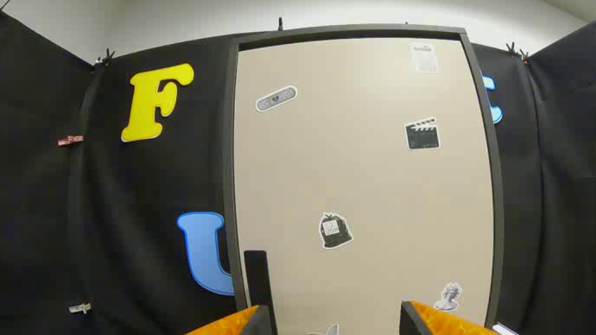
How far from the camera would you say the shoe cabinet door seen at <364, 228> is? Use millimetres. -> ~325 millimetres.
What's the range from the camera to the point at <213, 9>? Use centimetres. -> ~102 centimetres.
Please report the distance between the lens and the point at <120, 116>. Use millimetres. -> ~836 millimetres.
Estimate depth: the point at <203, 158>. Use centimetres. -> ~80 centimetres.
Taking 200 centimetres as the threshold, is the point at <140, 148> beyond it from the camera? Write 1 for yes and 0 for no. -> 0
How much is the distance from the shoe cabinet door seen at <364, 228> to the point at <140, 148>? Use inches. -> ~31 inches.
